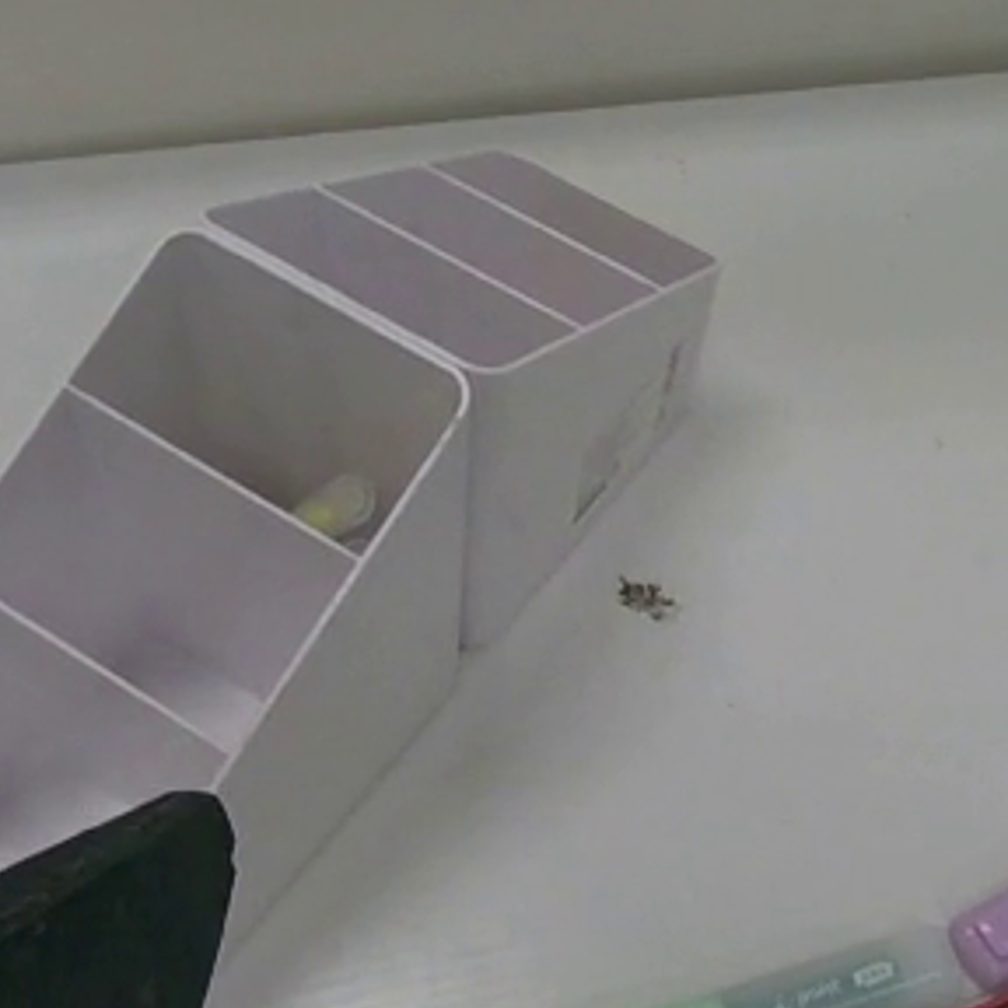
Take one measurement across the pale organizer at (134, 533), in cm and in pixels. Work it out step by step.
Real size ≈ 13.3 cm
Edge pixels: (79, 372), (454, 671)
Size in pixels = sqrt((454 - 79)^2 + (671 - 372)^2) = 480 px
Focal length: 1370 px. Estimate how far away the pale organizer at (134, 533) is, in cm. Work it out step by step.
Depth = focal length * real size / size in pixels = 1370 * 13.3 / 480 = 38.0 cm
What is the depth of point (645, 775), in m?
0.434
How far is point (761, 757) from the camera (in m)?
0.444
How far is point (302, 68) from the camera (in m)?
0.547
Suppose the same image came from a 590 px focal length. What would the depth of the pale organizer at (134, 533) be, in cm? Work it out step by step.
Depth = focal length * real size / size in pixels = 590 * 13.3 / 480 = 16.3 cm
